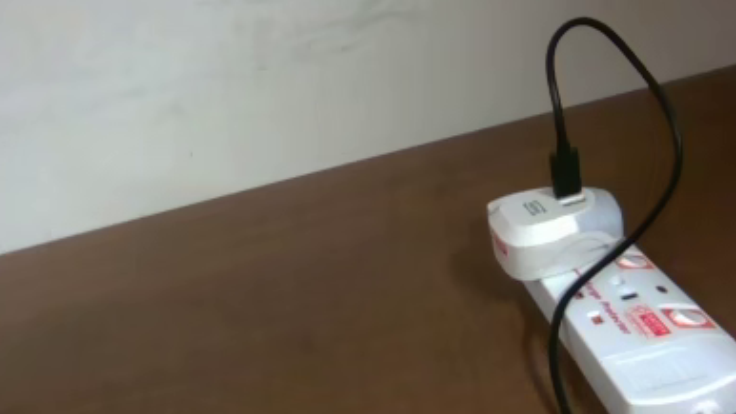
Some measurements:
Q: which is nearer, the socket at x=637, y=336 or the spot at x=588, y=155
A: The socket at x=637, y=336, it seems.
Q: Relative to the camera, is the spot at x=119, y=346 nearer than the spot at x=21, y=37?
A: Yes
Q: From the socket at x=637, y=336, how far is the spot at x=346, y=31 in m?
A: 0.380 metres or so.
Q: Which has the lower depth value, the spot at x=346, y=31 or the spot at x=246, y=289?
A: The closer one is the spot at x=246, y=289.
